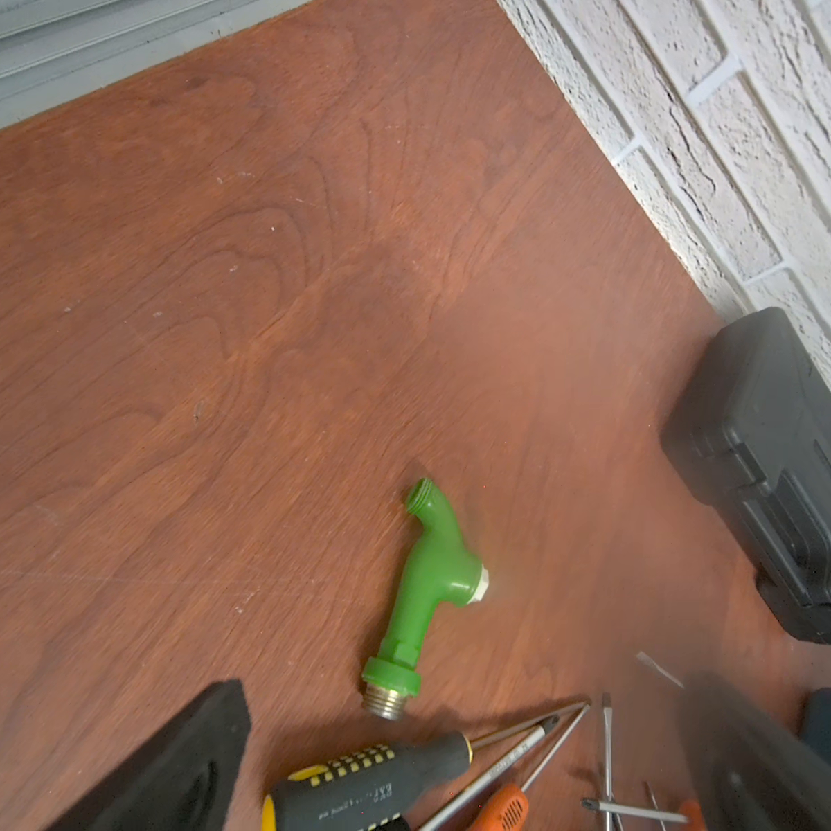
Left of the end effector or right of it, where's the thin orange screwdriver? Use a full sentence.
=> From the hand's current position, the thin orange screwdriver is to the right.
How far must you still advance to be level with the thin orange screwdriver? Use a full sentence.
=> The approach depth from the fingertips to the thin orange screwdriver is about 0.065 m.
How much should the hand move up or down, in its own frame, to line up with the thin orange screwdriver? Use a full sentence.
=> To line the gripper up with the thin orange screwdriver in its own frame, it must move 0.178 m down.
